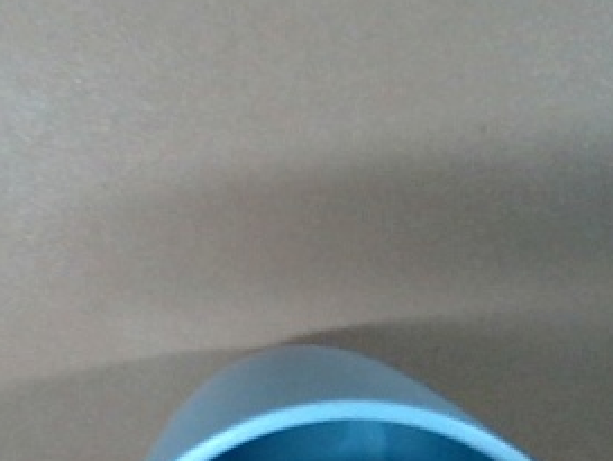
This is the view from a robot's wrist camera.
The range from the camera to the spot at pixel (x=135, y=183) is 0.22 metres.
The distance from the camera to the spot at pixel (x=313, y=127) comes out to 0.22 metres.
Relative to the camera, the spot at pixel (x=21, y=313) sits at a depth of 0.22 metres.
